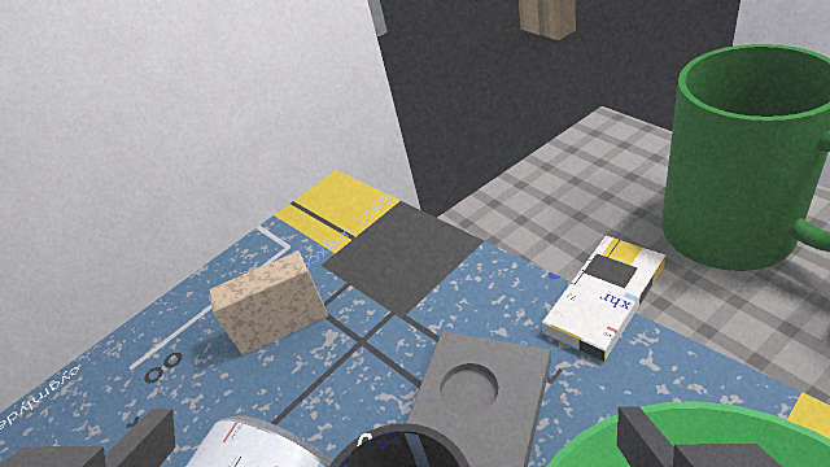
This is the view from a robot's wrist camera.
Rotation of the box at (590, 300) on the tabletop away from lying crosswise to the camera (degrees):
51
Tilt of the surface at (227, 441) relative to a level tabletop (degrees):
12
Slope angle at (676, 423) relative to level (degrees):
38
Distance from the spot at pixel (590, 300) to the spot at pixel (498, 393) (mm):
72
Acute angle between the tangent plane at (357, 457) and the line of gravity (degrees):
1
